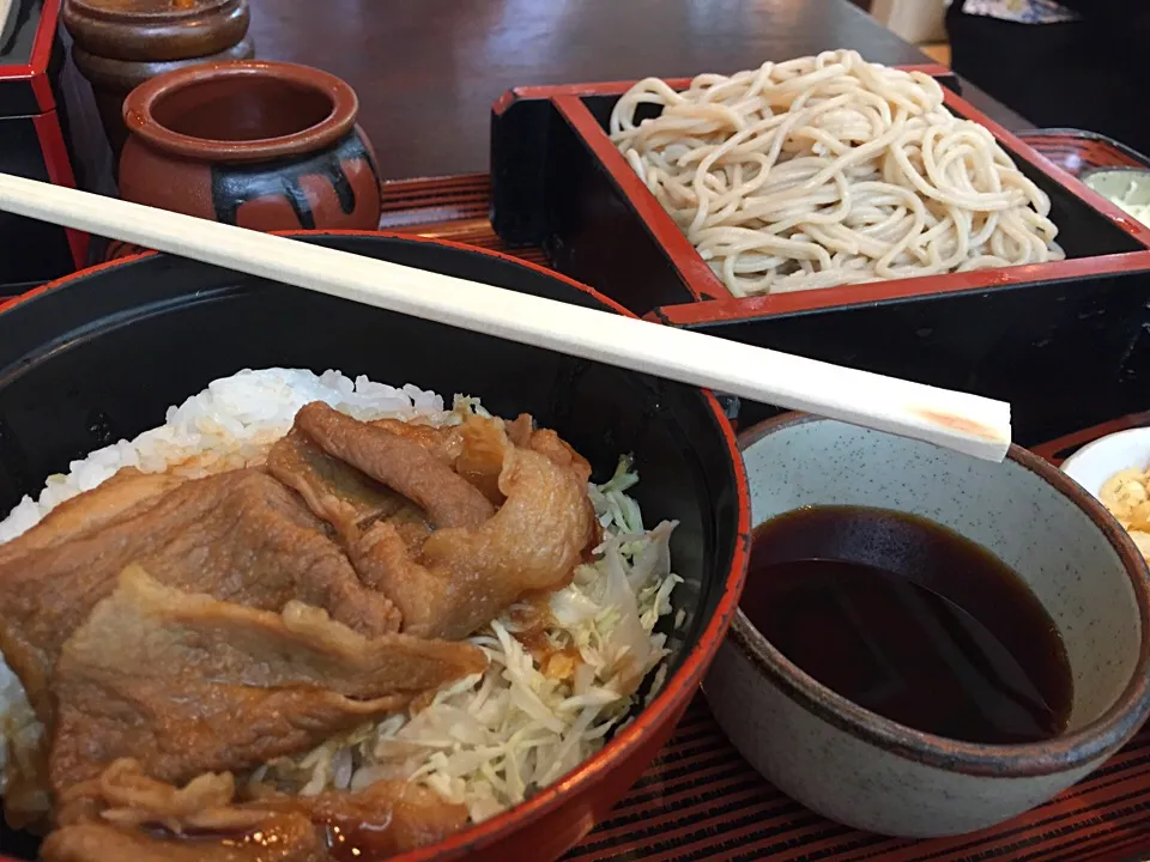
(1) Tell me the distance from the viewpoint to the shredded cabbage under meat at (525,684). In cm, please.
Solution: Around 25.2 centimeters
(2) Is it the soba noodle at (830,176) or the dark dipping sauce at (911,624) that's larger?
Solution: The soba noodle
